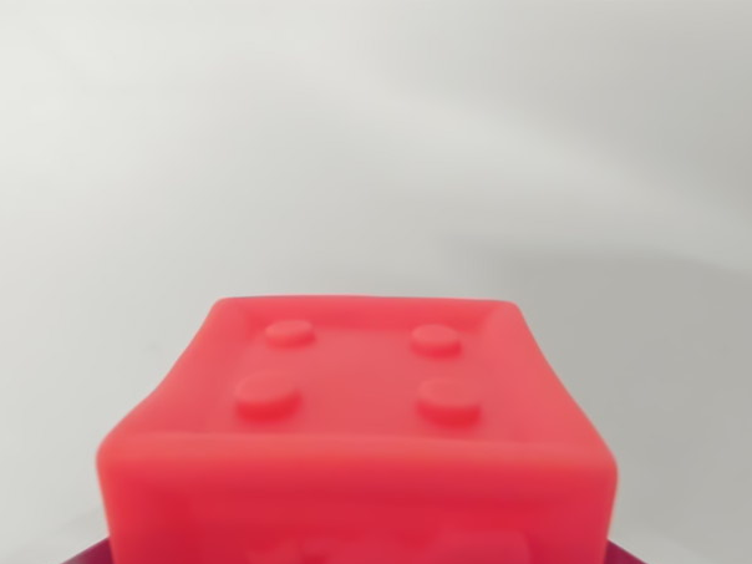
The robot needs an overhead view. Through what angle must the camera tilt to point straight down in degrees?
14

